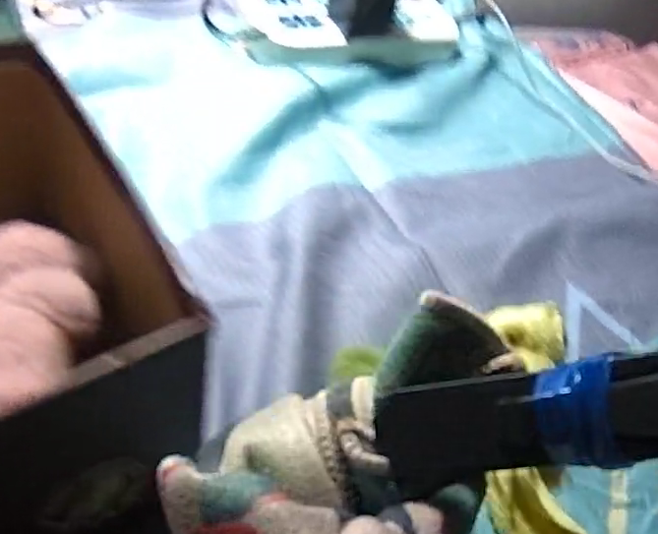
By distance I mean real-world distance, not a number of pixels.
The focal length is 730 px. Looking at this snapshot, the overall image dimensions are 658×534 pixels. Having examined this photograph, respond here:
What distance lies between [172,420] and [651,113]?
76.2 centimetres

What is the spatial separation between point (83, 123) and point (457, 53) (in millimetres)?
392

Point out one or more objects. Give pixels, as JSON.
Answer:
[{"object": "dark cardboard box", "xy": [67, 170]}]

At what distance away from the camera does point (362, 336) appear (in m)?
0.372

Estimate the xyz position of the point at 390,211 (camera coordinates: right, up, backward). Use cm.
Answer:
(3.8, 3.4, -44.9)

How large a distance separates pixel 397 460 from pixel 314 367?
20.7cm

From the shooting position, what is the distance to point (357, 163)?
1.558 feet

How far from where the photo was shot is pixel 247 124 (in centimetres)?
46.4

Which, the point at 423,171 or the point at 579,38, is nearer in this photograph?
the point at 423,171

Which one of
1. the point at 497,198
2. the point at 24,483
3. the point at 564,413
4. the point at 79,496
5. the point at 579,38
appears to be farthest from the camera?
the point at 579,38

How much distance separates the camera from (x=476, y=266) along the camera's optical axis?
1.386 feet

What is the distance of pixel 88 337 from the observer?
0.259 m

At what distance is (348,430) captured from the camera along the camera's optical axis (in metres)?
0.146

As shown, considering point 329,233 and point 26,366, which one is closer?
point 26,366

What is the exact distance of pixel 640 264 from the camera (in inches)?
18.33

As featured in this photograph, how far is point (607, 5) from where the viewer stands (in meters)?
1.090

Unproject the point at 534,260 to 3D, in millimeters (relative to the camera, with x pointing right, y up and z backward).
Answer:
(126, 6, -439)

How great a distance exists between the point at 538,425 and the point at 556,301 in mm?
310
